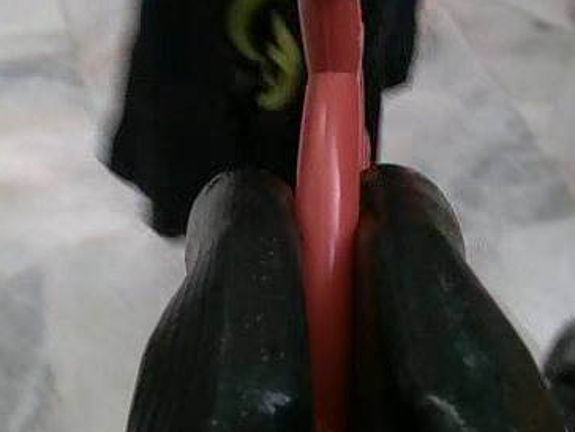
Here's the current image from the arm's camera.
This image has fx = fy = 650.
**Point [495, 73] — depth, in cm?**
105.9

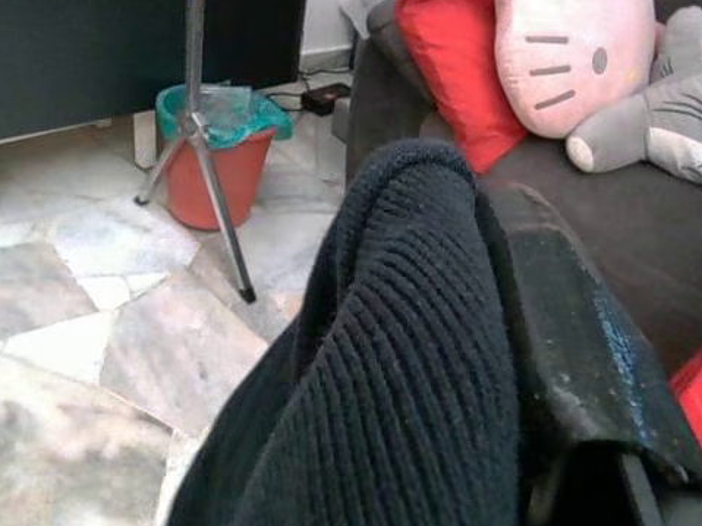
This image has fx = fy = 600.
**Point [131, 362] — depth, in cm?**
109.0

